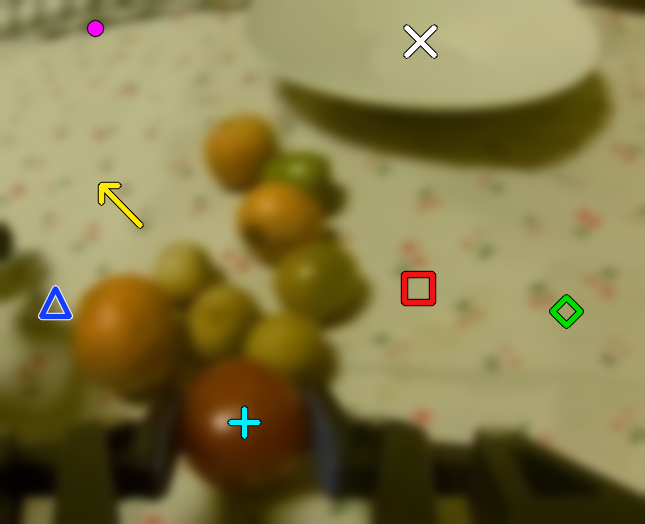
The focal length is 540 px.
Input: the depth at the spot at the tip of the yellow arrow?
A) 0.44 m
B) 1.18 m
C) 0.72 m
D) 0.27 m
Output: D
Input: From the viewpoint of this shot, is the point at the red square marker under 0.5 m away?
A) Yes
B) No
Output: A
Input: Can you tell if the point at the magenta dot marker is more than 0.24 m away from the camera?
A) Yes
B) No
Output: A
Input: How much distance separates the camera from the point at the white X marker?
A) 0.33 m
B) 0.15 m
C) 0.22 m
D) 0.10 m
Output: A
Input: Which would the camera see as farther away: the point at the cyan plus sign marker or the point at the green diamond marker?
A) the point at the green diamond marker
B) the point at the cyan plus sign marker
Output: A
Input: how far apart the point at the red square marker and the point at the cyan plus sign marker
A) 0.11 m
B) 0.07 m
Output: A
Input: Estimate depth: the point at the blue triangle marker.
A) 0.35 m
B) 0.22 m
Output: B
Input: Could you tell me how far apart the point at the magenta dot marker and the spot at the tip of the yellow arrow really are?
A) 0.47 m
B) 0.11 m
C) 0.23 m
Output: C
